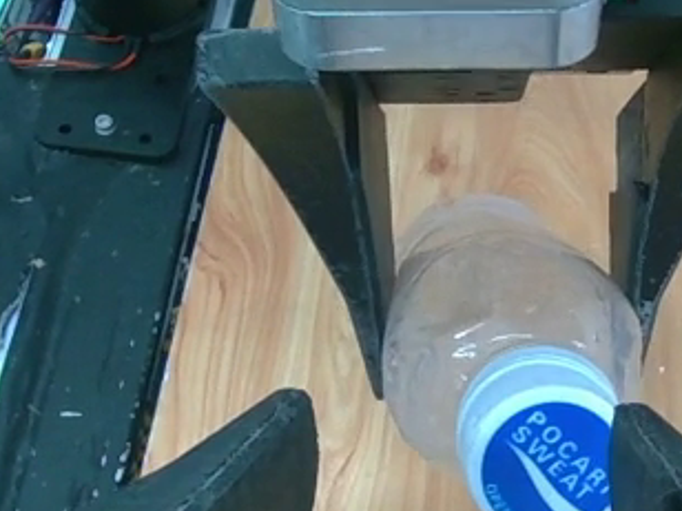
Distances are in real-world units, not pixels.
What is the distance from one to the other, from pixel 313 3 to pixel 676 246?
123 mm

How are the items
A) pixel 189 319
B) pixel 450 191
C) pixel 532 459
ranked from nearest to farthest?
1. pixel 532 459
2. pixel 189 319
3. pixel 450 191

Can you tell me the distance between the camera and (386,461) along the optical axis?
0.431 meters

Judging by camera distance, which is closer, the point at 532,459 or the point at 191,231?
the point at 532,459

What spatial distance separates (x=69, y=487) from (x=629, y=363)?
29.5 cm

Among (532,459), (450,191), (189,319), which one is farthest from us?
(450,191)

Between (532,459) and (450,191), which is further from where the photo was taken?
(450,191)

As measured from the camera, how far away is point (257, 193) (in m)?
0.504

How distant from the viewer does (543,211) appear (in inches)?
19.70

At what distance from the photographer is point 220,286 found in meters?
0.476

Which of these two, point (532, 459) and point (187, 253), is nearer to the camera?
point (532, 459)

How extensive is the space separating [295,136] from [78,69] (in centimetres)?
37.4

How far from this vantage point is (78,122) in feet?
1.696

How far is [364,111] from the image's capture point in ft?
0.706

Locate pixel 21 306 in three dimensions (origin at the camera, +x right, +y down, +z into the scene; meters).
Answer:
(-0.145, 0.024, 0.467)

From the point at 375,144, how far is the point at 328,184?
29mm

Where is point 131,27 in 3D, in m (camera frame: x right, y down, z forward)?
(-0.107, -0.120, 0.533)

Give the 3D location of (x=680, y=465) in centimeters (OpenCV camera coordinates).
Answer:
(3.9, 2.4, 10.4)

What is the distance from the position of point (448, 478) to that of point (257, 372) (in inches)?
4.00

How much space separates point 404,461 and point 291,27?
333 mm

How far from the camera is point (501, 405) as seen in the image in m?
0.156

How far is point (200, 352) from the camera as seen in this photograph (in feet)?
1.503

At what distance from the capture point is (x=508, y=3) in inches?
4.52
